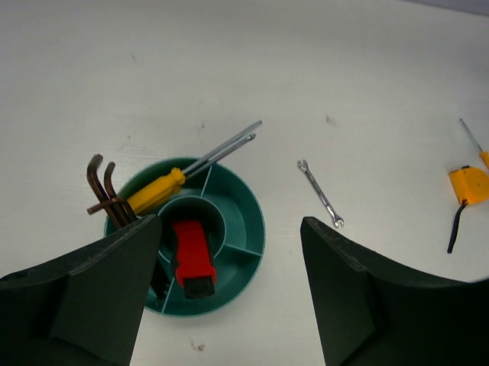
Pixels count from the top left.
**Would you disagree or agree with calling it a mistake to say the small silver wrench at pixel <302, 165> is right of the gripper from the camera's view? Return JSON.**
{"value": "disagree"}

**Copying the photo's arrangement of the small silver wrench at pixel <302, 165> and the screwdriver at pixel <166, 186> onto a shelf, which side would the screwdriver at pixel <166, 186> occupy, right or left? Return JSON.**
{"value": "left"}

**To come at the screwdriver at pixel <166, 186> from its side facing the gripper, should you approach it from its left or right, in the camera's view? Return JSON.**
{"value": "right"}

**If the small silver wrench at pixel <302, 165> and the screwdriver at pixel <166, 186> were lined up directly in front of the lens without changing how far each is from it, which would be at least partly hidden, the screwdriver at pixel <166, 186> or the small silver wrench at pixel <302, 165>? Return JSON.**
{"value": "the small silver wrench"}

